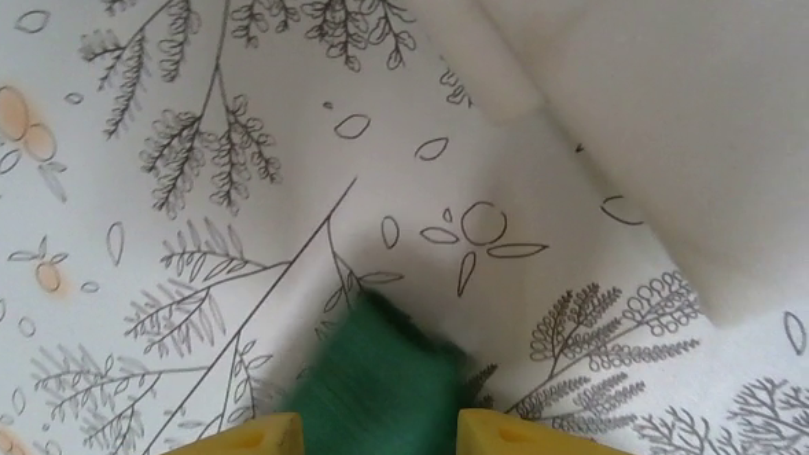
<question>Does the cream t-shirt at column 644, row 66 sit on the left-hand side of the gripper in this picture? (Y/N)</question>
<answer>N</answer>
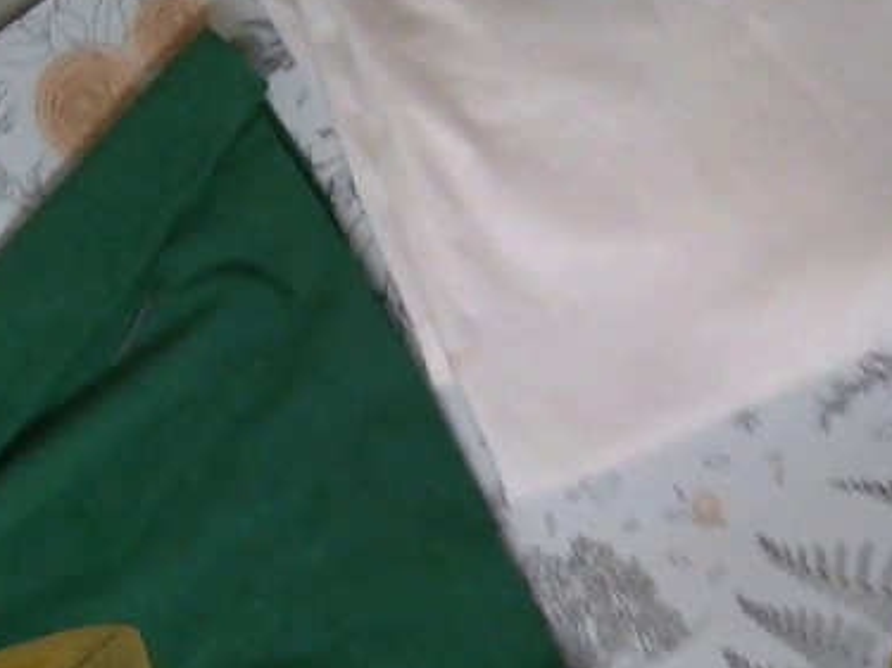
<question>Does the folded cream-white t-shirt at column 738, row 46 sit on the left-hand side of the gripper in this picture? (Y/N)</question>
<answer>N</answer>
